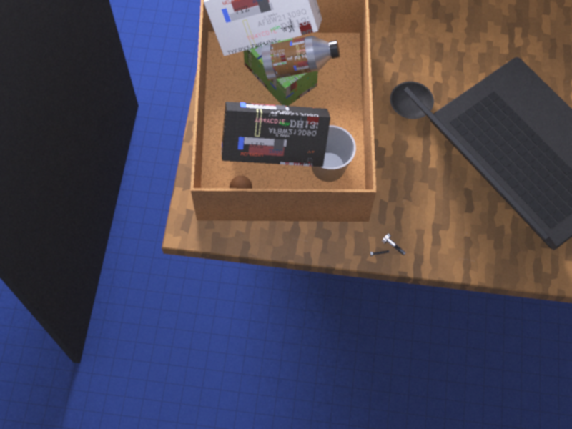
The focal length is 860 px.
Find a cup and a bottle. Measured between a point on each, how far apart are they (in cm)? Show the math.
Cup: at (336, 154), depth ≈ 154.6 cm
Bottle: at (297, 56), depth ≈ 147.1 cm
Offset across the image ≈ 17.7 cm
Depth offset = 154.6 − 147.1 = 7.5 cm
Distance = √(offset across the image² + depth offset²) = √(17.7² + 7.5²) = 19.2 cm
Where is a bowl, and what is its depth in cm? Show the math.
Location: (405, 102)
Opposite edges: (390, 100), (433, 100)
Size in the image = 433 − 390 = 43 px
Actual size ≈ 7.9 cm
Distance = focal length × actual size ÷ size in the image = 860 × 7.9 ÷ 43 = 158.0 cm
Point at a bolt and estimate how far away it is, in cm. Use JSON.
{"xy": [392, 244], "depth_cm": 147.1}
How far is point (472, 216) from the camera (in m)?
1.508
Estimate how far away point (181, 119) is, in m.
2.648
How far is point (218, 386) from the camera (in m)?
2.314
